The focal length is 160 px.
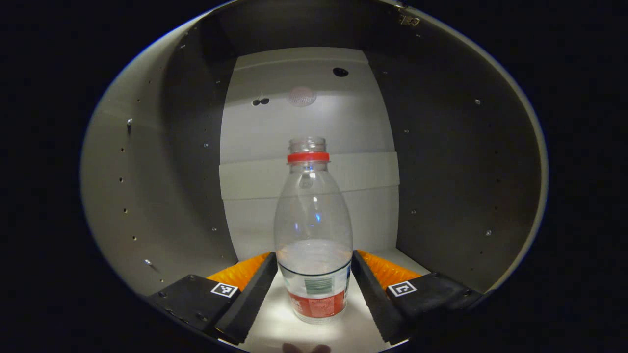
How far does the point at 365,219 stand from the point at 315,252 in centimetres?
21.1

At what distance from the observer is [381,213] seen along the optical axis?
0.934 feet

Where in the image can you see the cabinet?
[162, 186]

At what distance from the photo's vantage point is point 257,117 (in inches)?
10.77

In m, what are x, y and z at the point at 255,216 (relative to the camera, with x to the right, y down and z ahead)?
(-0.106, 0.080, 0.266)

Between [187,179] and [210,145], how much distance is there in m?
0.093

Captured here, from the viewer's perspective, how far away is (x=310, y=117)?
0.280 m

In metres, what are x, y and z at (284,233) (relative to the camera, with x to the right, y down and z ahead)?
(-0.021, 0.046, 0.106)

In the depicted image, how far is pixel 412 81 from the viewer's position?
6.89 inches

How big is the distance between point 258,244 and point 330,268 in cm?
22.3

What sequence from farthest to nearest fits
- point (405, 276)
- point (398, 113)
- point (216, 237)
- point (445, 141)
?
point (398, 113)
point (216, 237)
point (445, 141)
point (405, 276)

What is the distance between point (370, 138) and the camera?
287 millimetres

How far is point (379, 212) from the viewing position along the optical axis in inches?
11.19

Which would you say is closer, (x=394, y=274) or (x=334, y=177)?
(x=394, y=274)

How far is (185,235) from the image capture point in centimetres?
14.4

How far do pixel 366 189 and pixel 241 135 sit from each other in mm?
264

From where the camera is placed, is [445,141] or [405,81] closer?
[445,141]

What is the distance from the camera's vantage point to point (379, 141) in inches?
11.35
